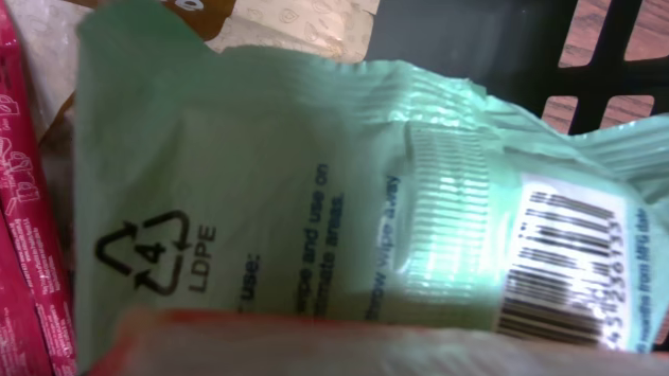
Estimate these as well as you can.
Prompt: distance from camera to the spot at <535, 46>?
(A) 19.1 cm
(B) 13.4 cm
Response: B

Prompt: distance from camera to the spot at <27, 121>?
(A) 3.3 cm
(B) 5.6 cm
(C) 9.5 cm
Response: C

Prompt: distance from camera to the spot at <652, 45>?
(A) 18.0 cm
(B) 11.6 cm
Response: A

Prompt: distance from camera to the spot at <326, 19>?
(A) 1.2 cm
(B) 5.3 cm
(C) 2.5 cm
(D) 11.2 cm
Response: D

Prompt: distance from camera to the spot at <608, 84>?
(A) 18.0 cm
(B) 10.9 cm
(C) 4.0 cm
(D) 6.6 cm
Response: B

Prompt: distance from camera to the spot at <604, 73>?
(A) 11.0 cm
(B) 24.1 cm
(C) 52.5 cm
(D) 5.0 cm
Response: A

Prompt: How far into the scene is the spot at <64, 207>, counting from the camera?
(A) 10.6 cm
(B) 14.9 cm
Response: A

